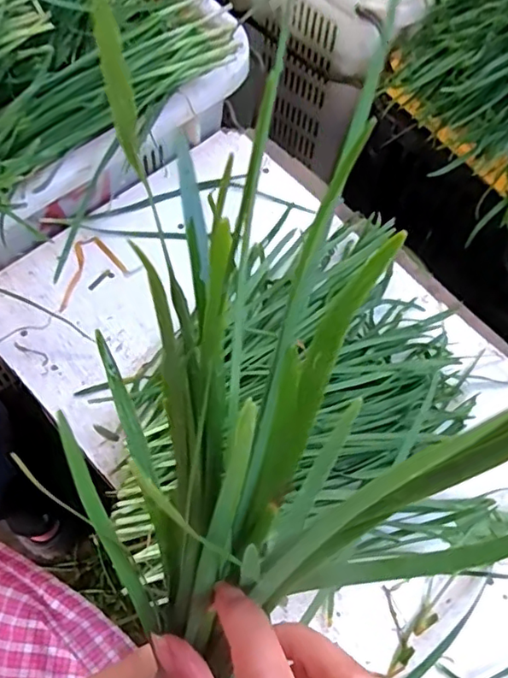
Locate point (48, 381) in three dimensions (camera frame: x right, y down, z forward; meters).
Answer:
(-0.198, 0.050, 0.538)

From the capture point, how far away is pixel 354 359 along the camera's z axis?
54.4 cm

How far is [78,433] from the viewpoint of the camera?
512mm

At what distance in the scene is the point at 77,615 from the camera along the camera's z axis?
1.454ft

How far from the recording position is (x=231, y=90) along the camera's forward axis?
2.164 ft

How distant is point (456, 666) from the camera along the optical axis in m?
0.441

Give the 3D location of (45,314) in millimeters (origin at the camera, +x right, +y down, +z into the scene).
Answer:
(-207, -14, 566)

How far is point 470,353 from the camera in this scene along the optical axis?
0.586 metres

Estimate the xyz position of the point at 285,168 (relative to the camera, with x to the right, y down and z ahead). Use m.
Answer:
(0.033, -0.182, 0.713)

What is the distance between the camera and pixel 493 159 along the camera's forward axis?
2.292ft

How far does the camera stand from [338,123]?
0.925 meters

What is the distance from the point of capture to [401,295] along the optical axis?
0.620 m
